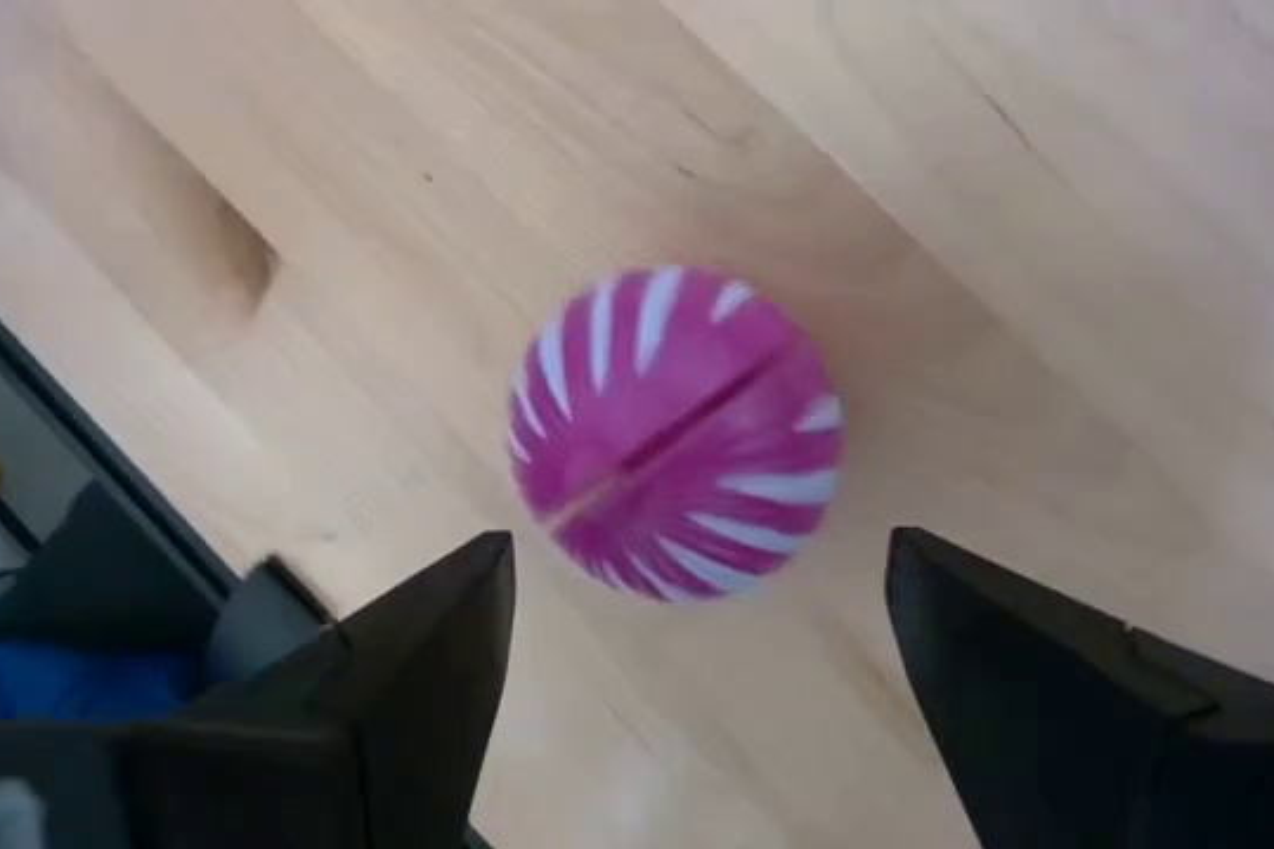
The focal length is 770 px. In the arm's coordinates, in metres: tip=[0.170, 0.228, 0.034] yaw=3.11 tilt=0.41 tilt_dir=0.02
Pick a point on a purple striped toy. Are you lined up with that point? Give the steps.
Purple striped toy: at (677, 410)
Spot straight below the gripper: (704, 554)
Error right in the image ≈ -0.006 m
Error up in the image ≈ 0.020 m
Image right, in the arm's axes = (cos(yaw), sin(yaw)) = (cos(3.11), sin(3.11)) = (-1.000, 0.032)
Image up, in the arm's axes = (-sin(yaw), cos(yaw)) = (-0.032, -1.000)
Move = error right × image right + error up × image up = -0.006 × (-1.000, 0.032) + 0.020 × (-0.032, -1.000) = (0.005, -0.020) m
Goal = tip + move = (0.170, 0.228) + (0.005, -0.020) = (0.175, 0.208) m
Distance to move = √(0.005² + (-0.020)²) = 0.021 m
Lined up (within 0.02 m)? 0.021 ≥ 0.02, so no
